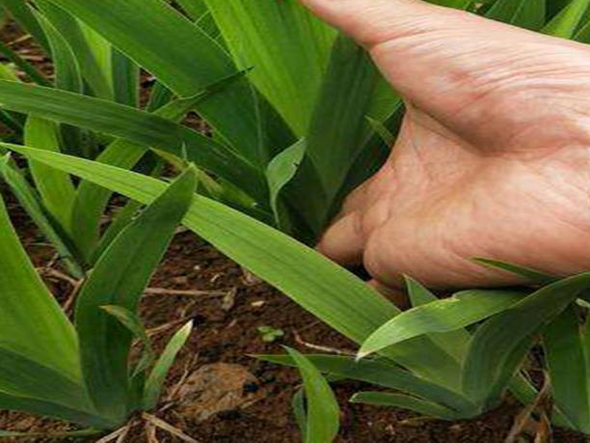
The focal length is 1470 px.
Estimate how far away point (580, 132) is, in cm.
68.2
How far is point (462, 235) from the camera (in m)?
0.714
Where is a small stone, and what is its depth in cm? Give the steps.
Pixel: (214, 391)
Edges: (177, 406), (252, 374)
Size in the image = √((252 - 177)² + (406 - 374)²) = 82 px
Real size ≈ 4.1 cm
Distance = focal length · real size / size in the image = 1470 · 4.1 / 82 = 73.5 cm
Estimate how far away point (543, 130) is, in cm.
69.5
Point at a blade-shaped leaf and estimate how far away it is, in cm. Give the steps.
Pixel: (274, 264)
Edges: (8, 145), (455, 373)
Size in the image = √((455 - 8)² + (373 - 145)²) = 502 px
Real size ≈ 22.3 cm
Distance = focal length · real size / size in the image = 1470 · 22.3 / 502 = 65.3 cm
